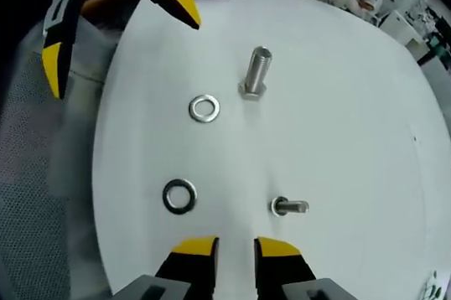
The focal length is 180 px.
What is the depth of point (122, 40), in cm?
22.1
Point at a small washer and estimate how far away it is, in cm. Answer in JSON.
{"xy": [204, 98], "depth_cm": 19.6}
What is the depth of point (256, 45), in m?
0.229
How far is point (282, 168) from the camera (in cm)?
18.4
